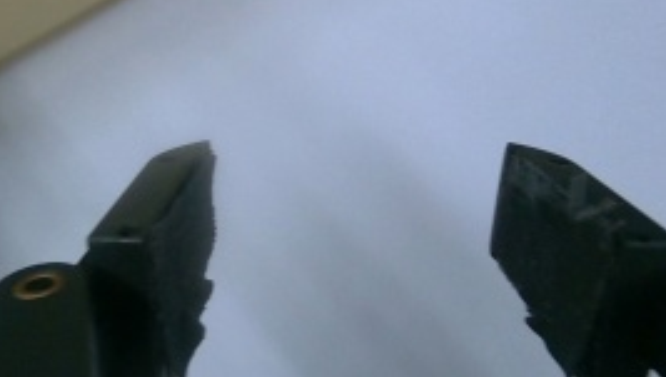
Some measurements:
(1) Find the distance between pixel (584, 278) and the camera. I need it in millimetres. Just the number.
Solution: 78
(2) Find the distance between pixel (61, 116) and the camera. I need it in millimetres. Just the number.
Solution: 270
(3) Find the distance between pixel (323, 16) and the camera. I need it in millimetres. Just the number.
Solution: 303
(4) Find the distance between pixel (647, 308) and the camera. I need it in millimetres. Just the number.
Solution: 75
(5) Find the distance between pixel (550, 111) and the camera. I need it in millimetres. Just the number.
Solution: 273
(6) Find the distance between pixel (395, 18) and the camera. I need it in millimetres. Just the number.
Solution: 301
